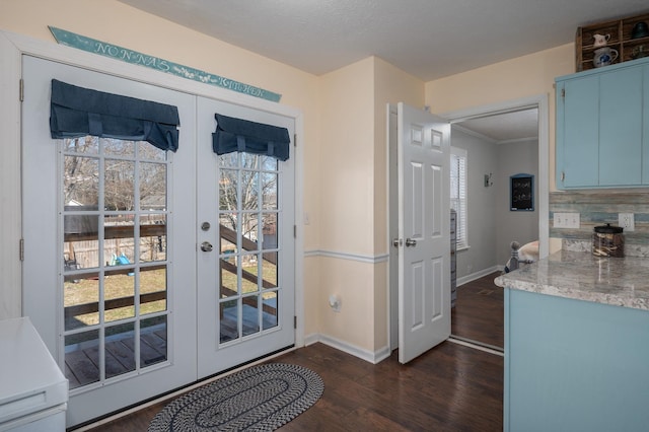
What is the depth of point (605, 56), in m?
2.207
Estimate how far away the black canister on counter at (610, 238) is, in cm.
226.6
